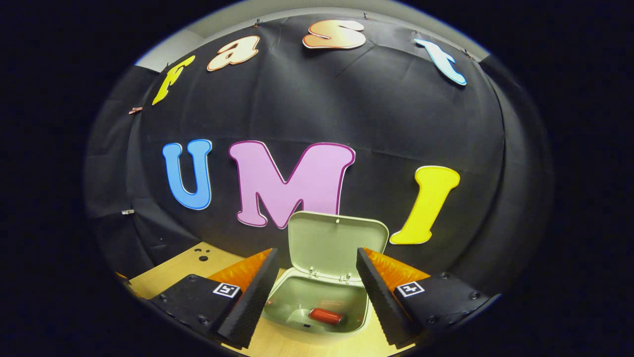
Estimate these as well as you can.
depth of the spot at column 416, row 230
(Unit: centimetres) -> 39.9 cm
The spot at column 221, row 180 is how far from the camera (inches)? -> 17.2 in
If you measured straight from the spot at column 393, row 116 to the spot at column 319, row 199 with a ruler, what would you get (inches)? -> 11.9 in
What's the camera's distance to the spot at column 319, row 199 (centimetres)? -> 40.8 cm
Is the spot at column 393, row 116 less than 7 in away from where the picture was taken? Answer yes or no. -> No
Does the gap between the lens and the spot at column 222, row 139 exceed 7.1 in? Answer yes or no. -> Yes
